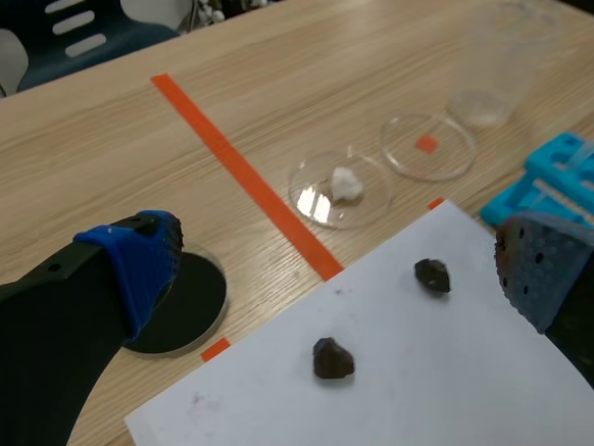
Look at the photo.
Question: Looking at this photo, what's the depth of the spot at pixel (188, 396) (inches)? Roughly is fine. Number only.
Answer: 10

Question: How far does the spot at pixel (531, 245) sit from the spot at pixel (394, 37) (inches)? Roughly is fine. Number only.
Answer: 19

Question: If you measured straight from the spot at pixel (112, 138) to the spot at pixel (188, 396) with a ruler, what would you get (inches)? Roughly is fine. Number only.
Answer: 11

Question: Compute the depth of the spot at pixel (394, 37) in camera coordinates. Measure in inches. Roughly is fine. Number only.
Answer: 20

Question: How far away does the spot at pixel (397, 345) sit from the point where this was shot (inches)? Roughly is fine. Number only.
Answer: 11

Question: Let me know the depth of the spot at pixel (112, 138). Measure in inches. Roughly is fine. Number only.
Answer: 16

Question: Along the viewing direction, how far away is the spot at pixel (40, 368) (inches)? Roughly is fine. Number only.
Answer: 3

